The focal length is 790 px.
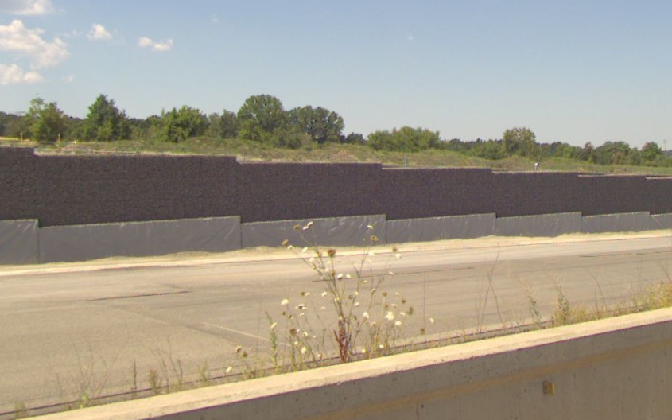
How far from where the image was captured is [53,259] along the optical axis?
3478cm

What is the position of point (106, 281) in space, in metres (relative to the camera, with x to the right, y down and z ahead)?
(-7.25, 2.17, 25.65)

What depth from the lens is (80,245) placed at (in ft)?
116

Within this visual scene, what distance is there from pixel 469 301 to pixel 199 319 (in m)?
7.16

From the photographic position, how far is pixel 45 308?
19758mm

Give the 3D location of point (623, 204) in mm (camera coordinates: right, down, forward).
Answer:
(23396, -413, 62935)

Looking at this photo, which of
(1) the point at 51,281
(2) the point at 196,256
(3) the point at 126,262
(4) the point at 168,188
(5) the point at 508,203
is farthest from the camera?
(5) the point at 508,203

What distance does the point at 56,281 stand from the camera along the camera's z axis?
2598cm

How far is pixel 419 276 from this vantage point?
27148 mm

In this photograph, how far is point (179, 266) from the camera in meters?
31.1

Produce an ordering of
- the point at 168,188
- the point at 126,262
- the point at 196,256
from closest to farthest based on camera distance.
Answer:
the point at 126,262 < the point at 196,256 < the point at 168,188

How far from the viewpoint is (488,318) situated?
18.0 metres

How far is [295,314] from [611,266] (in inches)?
650

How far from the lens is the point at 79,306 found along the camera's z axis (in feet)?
65.8

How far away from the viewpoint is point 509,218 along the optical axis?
5369 cm

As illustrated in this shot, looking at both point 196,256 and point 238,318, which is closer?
point 238,318

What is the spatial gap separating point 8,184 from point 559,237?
3251 centimetres

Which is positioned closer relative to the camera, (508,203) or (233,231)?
(233,231)

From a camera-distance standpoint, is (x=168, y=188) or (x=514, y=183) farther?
(x=514, y=183)

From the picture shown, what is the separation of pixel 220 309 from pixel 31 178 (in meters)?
18.4

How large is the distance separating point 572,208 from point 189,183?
31.8 metres

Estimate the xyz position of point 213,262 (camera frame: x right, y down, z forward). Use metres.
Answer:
(-5.01, 2.09, 32.93)

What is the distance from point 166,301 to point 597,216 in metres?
46.3
